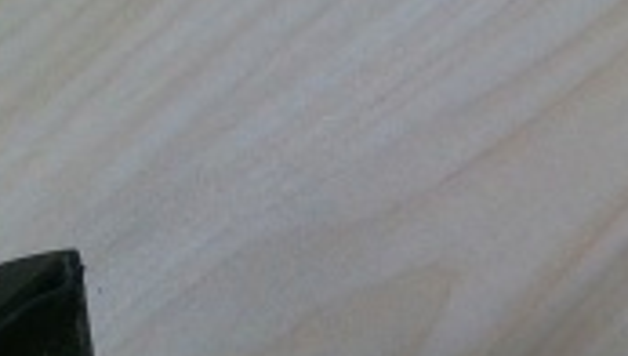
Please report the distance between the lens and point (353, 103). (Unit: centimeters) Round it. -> About 16 centimeters.
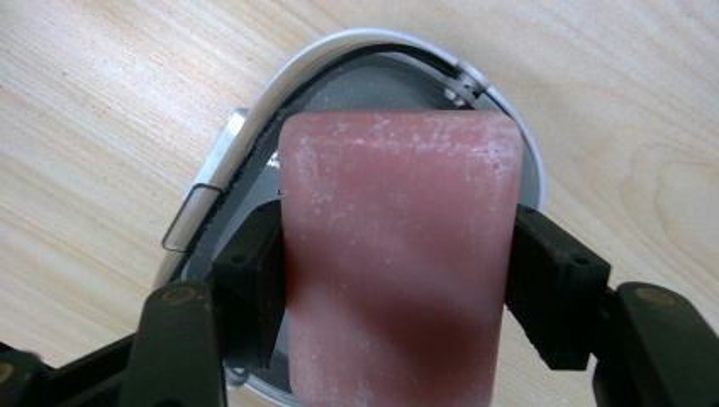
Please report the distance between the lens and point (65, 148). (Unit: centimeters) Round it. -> About 15 centimeters.
